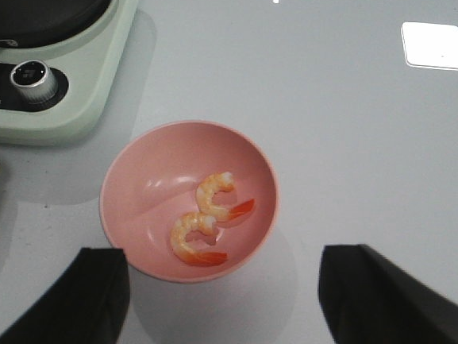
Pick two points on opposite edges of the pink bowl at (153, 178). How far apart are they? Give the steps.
Real size ~ 13.3 cm
Opposite edges: (100, 201), (277, 201)
Size in pixels = 277 - 100 = 177 px
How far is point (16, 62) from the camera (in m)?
0.363
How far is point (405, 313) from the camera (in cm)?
7.9
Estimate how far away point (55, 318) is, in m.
0.077
